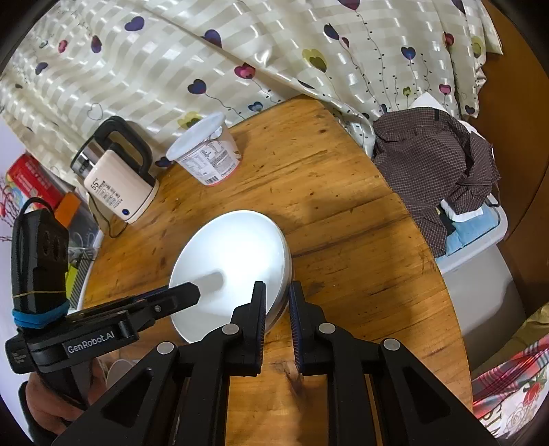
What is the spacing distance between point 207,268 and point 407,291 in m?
0.175

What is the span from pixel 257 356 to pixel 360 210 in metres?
0.171

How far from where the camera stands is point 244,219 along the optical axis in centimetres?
17.5

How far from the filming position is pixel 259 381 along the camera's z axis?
0.147 meters

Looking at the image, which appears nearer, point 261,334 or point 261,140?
point 261,334

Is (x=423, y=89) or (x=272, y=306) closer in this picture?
(x=272, y=306)

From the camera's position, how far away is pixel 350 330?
0.142 metres

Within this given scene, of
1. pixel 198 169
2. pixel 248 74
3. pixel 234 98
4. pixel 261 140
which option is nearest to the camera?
pixel 198 169

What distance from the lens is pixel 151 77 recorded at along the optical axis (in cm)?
35.7

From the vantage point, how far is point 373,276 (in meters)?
0.157

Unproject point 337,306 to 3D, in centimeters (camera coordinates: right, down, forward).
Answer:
(5.1, 5.9, 15.7)

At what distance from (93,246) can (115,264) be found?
1.233ft

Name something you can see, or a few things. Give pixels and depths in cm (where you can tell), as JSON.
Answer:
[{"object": "plastic bin", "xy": [480, 274]}, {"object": "checked cloth", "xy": [442, 161], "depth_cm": 34.5}, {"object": "heart-patterned curtain", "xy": [240, 51]}]

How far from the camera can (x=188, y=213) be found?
33.6cm

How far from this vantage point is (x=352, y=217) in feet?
0.641

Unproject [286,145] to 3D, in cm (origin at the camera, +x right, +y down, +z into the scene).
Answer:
(2.0, -14.1, 31.9)

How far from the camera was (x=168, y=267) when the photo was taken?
0.285 metres

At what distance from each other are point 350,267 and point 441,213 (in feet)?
1.506
